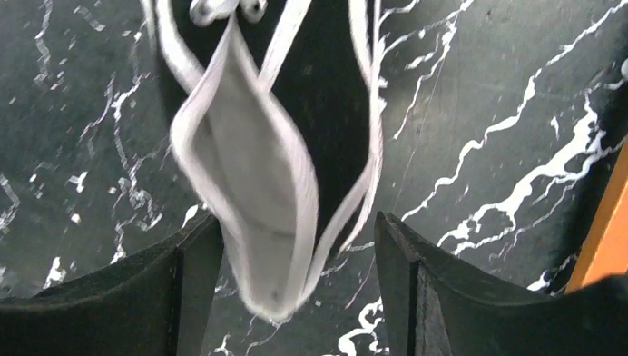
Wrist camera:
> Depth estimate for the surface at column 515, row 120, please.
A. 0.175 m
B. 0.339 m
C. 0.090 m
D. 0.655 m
A.
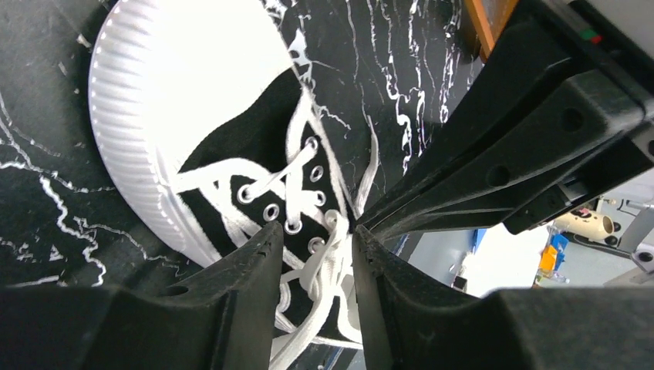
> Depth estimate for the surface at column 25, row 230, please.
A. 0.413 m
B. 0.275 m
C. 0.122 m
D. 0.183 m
C.
